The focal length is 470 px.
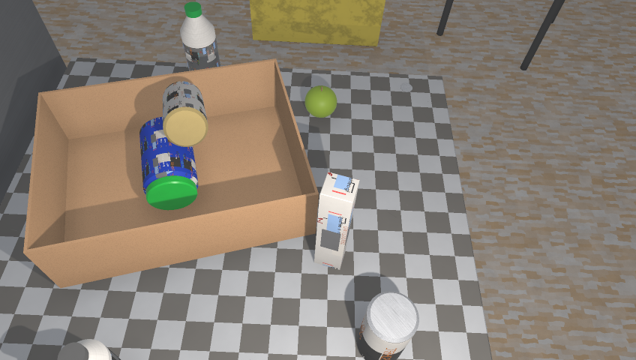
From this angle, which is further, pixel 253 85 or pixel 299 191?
pixel 253 85

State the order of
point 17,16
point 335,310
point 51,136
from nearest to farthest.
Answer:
point 335,310, point 51,136, point 17,16

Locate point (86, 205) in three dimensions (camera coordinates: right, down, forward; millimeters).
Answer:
(-390, 42, 797)

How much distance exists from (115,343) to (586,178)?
158.2cm

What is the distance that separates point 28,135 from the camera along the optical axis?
916 mm

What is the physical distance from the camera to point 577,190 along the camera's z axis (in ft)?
5.295

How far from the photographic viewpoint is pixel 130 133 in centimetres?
89.0

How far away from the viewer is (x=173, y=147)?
0.770 metres

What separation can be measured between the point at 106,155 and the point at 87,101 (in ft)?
0.332

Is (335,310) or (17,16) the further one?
(17,16)

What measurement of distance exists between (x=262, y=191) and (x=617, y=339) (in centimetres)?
114.5

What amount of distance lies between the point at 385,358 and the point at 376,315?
87mm

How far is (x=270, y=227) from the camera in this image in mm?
732

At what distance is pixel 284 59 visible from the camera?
6.333 ft

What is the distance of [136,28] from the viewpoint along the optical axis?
6.574ft

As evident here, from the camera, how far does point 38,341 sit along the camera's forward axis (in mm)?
670

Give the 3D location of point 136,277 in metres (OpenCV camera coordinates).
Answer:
(-0.281, 0.150, 0.731)

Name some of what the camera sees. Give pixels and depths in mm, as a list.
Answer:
- jar [166,169]: 741 mm
- bottle [199,39]: 876 mm
- can [387,326]: 580 mm
